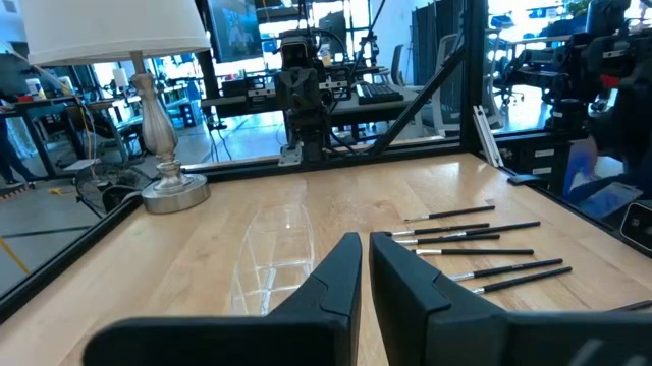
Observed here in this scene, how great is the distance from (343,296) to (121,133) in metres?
4.959

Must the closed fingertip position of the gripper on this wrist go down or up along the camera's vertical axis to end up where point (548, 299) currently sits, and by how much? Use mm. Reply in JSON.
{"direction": "down", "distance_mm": 91}

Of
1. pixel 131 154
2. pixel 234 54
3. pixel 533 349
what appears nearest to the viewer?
pixel 533 349

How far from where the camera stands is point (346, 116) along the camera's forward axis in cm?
128.7

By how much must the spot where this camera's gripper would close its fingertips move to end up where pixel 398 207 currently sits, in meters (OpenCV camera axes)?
(0.106, 0.017, 0.436)

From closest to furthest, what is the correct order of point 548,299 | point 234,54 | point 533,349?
point 533,349 → point 548,299 → point 234,54

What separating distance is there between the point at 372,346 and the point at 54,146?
556.3 centimetres

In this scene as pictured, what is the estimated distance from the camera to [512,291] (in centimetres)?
33.4

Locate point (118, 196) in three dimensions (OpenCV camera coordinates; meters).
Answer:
(-0.451, 0.022, 0.703)

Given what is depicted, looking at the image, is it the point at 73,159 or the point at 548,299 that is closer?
the point at 548,299

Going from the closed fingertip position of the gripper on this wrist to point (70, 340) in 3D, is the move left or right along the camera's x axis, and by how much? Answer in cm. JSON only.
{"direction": "left", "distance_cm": 27.9}

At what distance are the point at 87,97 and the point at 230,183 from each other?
4467mm

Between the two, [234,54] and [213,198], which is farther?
[234,54]

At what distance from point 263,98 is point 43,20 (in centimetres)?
79.2

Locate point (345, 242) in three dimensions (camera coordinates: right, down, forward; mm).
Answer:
(5, 17, 97)

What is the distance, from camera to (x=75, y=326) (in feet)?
1.172

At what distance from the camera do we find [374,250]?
0.094 metres

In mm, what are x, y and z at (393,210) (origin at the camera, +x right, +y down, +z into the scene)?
(106, 40, 540)

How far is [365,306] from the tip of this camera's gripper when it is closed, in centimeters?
25.6

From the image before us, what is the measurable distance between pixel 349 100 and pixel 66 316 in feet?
3.740

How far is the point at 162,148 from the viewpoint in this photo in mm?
631

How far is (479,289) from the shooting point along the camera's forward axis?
1.119 ft

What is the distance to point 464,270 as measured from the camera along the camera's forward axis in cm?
37.4

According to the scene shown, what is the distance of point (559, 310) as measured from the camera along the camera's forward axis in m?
0.303

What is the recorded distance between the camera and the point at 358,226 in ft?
1.655

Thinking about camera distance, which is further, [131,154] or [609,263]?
[131,154]

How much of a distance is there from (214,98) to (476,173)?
97.4cm
